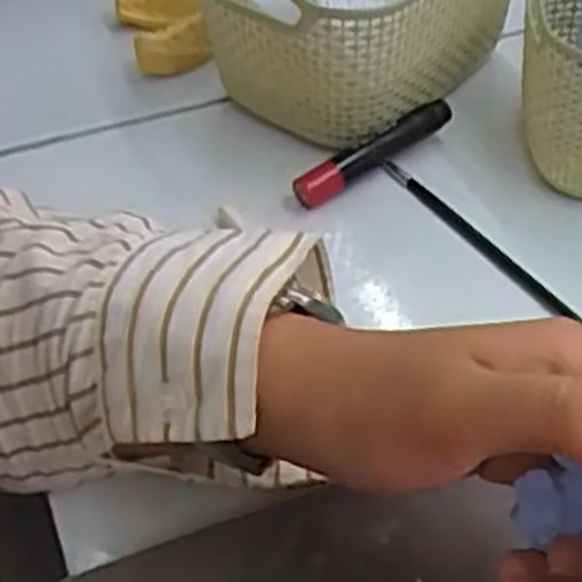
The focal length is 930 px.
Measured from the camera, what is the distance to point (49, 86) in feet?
1.669

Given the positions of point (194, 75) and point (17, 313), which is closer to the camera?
point (17, 313)

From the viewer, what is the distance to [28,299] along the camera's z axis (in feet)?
0.981

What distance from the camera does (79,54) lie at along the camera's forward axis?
1.758 ft

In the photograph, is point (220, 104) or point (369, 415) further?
point (220, 104)

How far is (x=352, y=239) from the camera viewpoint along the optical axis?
1.467 feet

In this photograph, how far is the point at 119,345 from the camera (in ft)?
0.916

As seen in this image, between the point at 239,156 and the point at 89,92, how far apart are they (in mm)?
96

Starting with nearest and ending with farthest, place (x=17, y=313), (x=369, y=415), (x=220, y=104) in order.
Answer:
(x=369, y=415) → (x=17, y=313) → (x=220, y=104)

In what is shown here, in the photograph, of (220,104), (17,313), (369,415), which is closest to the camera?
(369,415)

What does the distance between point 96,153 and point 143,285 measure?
203 millimetres

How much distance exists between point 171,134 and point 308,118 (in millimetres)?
75

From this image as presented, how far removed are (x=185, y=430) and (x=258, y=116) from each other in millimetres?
246

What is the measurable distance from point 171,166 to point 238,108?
0.046m

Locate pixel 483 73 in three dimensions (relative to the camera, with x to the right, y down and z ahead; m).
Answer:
(0.107, -0.120, 0.503)

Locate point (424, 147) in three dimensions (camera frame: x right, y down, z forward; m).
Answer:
(0.065, -0.071, 0.449)

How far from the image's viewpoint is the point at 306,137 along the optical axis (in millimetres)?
459

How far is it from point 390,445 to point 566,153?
23.2 centimetres

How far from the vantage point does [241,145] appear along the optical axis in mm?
474

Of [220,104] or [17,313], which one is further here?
[220,104]

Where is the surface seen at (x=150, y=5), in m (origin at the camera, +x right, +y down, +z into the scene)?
(-0.078, -0.162, 0.536)

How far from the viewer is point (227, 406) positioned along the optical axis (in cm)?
25.6

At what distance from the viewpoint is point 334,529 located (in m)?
0.309
